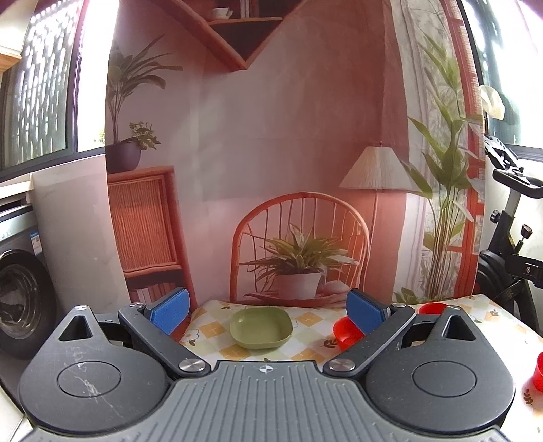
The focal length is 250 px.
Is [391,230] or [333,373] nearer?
[333,373]

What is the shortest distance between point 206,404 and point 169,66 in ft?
2.379

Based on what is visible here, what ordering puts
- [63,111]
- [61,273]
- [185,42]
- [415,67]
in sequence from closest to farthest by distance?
[185,42]
[415,67]
[63,111]
[61,273]

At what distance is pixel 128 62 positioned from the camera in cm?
51.8

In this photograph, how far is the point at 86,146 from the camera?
3.309 ft

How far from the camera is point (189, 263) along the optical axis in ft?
2.374

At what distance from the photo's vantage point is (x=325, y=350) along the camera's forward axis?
523 mm

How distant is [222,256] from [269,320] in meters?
0.226

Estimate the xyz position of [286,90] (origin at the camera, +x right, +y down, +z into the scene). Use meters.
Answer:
(0.051, -0.356, 0.583)

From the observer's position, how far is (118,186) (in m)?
0.614

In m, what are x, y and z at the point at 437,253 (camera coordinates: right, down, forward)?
(0.599, 0.081, 0.739)

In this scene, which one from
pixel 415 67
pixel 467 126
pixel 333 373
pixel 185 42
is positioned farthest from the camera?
pixel 467 126

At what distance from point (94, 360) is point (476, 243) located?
107.5 centimetres

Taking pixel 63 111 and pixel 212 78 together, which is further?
pixel 63 111

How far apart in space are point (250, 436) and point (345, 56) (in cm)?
76.9

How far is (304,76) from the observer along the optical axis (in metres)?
0.574

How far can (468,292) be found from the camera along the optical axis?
75.1 centimetres

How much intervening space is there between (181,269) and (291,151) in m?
0.461

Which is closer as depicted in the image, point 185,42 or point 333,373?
point 333,373

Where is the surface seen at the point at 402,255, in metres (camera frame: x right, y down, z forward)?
(0.447, 0.085, 0.747)

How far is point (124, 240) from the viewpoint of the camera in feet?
2.175

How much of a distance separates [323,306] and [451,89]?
2.850 ft

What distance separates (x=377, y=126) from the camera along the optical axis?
61.9 cm
